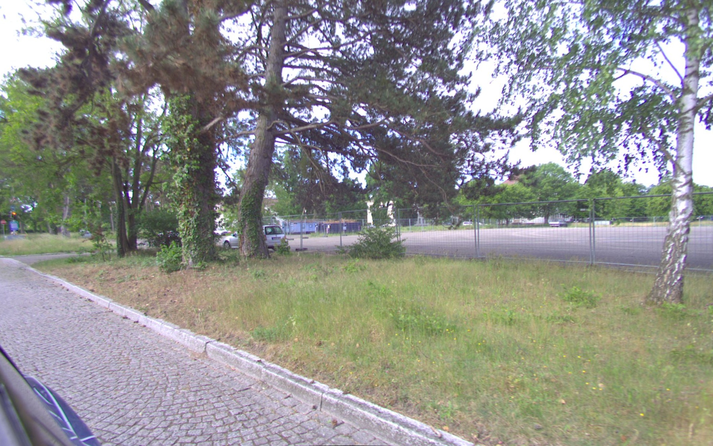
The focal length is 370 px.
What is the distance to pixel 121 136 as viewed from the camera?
40.2ft

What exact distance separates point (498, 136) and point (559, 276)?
13.4 feet

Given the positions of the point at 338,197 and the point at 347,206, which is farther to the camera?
the point at 347,206

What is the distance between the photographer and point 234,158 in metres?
17.4

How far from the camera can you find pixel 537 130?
768 cm

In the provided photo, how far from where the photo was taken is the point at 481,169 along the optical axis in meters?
10.2

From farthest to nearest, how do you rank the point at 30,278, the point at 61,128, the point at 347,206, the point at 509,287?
the point at 347,206, the point at 30,278, the point at 61,128, the point at 509,287

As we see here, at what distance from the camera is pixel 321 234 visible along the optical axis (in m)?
44.5

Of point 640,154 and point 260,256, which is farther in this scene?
point 260,256

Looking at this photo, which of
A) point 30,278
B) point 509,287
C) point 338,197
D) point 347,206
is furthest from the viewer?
point 347,206

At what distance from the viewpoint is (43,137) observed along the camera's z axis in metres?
10.4

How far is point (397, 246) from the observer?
45.6ft

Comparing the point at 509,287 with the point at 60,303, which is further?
the point at 60,303

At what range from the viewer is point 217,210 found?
34.1ft

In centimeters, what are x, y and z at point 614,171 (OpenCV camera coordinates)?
(467, -87, 658)

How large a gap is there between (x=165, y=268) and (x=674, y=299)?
411 inches

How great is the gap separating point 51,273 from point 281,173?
10.1m

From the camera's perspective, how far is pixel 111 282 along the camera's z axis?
944 centimetres

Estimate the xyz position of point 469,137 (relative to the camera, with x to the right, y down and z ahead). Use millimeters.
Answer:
(2805, -1941, 8800)

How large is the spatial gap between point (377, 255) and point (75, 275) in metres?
9.37

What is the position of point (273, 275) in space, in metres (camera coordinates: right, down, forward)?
(-1.75, 1.19, 8.41)

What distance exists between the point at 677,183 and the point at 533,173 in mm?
4432

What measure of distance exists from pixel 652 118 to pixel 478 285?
12.8 ft
